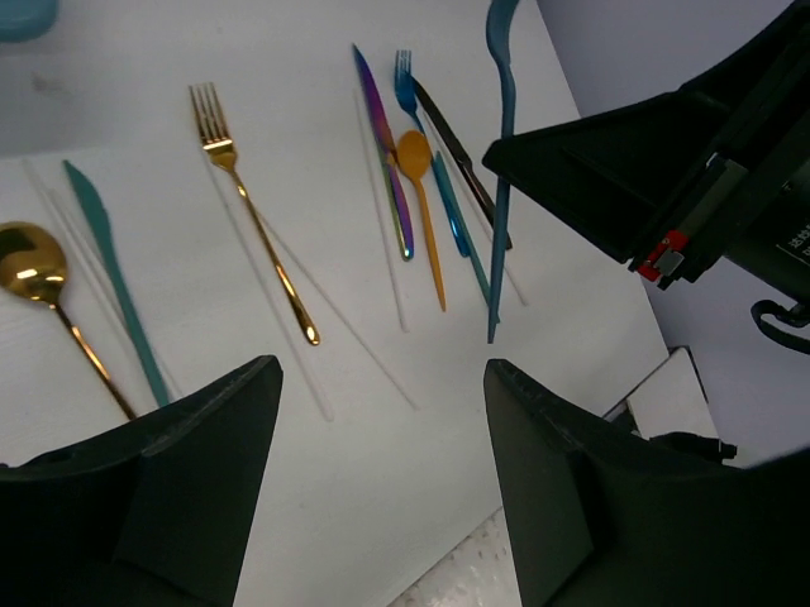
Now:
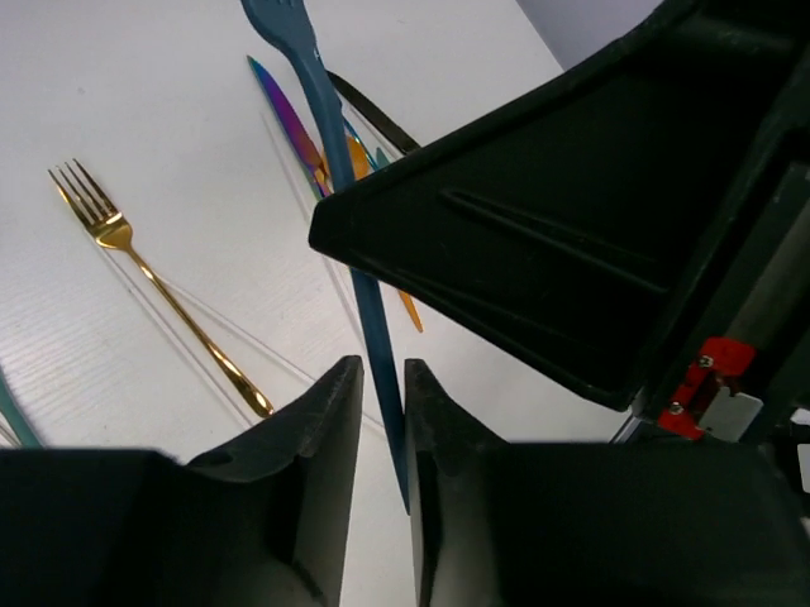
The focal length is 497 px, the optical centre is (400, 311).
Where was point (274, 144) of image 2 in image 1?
[359, 123]
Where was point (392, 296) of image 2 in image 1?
[426, 275]
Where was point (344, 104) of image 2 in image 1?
[419, 107]
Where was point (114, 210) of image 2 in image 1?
[227, 136]
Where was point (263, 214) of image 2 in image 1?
[341, 177]
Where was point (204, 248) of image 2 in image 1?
[290, 190]
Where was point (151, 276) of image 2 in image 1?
[245, 198]
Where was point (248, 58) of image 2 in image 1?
[353, 46]
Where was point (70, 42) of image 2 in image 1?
out of view
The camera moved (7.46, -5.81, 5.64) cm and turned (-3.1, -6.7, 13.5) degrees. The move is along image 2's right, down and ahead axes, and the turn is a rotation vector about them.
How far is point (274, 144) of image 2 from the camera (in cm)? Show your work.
In image 1: (359, 123)
Lens distortion: small
Corrected for the turn = (359, 123) rotated by (3.1, 6.7, -13.5) degrees = (370, 102)
Parallax in x = 370 - 274 = 96 px
Pixels from centre = 370 - 400 = -30 px
Depth = (focal length * move right - pixels from centre * move ahead) / parallax = (497 * 7.46 - (-30) * 5.64) / 96 = (3707.62 - (-169.2)) / 96 = 3876.82 / 96 = 40.4 cm
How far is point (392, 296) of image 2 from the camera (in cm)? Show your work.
In image 1: (426, 275)
Lens distortion: small
Corrected for the turn = (426, 275) rotated by (3.1, 6.7, -13.5) degrees = (472, 235)
Parallax in x = 472 - 392 = 80 px
Pixels from centre = 472 - 400 = 72 px
Depth = (focal length * move right - pixels from centre * move ahead) / parallax = (497 * 7.46 - 72 * 5.64) / 80 = (3707.62 - 406.08) / 80 = 3301.54 / 80 = 41.3 cm
